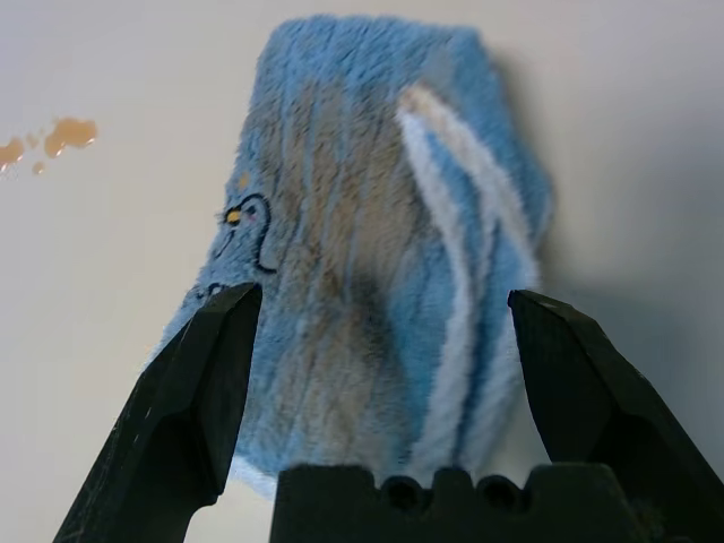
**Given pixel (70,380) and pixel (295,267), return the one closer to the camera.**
pixel (295,267)

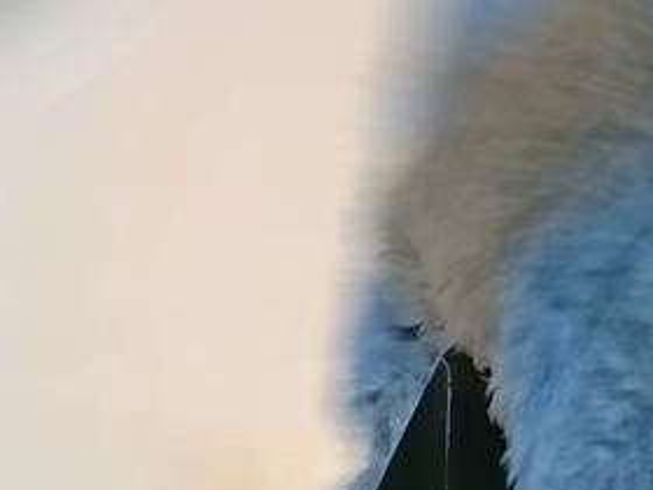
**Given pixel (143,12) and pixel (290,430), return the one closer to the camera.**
pixel (290,430)

